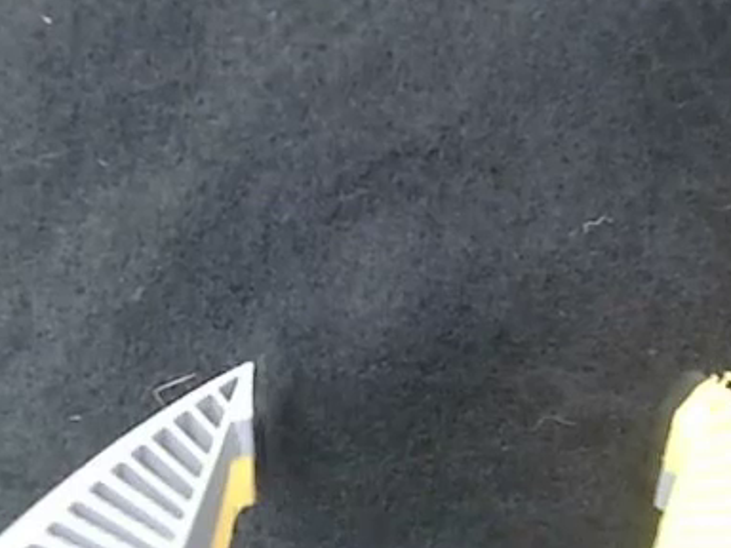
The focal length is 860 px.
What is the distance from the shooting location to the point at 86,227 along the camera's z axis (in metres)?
0.12

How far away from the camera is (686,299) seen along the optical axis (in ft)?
0.42

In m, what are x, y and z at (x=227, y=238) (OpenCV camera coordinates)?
(-0.020, -0.005, 0.123)

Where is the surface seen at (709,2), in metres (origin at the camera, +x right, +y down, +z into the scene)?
(0.048, -0.038, 0.124)

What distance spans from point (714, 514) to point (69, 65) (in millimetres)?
99

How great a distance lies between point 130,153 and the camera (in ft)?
0.40

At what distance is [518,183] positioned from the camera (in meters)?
0.12

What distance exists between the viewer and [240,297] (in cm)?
12.4

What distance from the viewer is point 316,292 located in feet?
0.41

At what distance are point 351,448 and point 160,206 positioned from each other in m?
0.04

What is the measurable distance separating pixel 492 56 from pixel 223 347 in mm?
56

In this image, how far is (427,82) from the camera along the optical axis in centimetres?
12.3

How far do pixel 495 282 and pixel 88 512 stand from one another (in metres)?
0.06

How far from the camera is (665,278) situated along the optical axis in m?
0.13

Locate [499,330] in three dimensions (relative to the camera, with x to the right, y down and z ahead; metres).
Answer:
(0.019, 0.008, 0.128)

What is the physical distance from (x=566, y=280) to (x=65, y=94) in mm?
76

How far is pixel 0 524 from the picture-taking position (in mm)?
127

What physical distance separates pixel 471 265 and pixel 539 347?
1.6 cm
